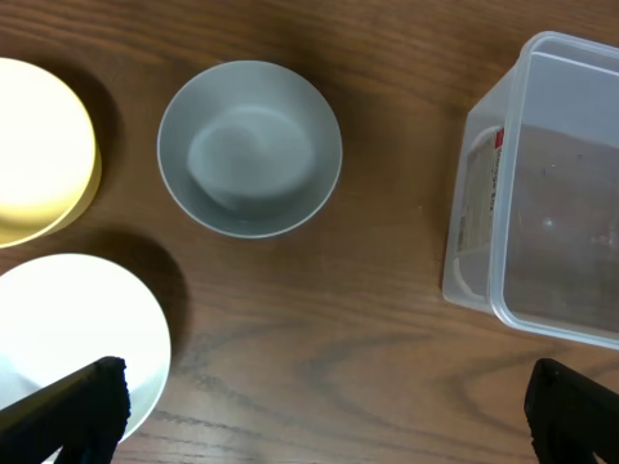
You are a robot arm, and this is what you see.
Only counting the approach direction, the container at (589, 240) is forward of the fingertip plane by 244 mm.
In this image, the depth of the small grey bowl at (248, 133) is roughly 320 mm.
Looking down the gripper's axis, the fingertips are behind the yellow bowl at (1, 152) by 216 mm.
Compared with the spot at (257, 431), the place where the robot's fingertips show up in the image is higher.
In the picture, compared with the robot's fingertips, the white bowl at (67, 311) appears higher.
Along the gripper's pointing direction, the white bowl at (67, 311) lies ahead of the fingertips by 161 mm.
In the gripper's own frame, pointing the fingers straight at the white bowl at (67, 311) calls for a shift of 174 mm left and 102 mm down.
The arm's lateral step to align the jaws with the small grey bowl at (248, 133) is 55 mm left.
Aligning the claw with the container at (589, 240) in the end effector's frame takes 228 mm right and 89 mm down.
